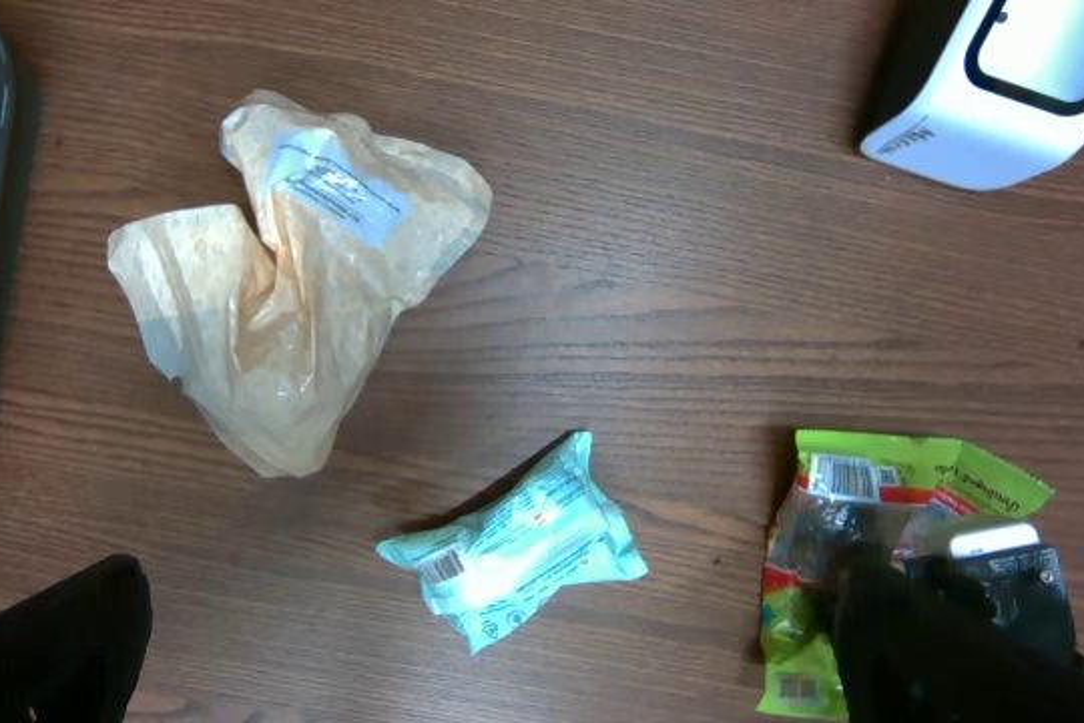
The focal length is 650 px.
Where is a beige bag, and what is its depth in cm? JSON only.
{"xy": [265, 324], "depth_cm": 30.8}
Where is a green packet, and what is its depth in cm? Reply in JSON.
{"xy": [880, 485], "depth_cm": 36.8}
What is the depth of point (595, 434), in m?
0.380
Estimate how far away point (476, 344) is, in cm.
37.2
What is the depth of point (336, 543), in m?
0.375
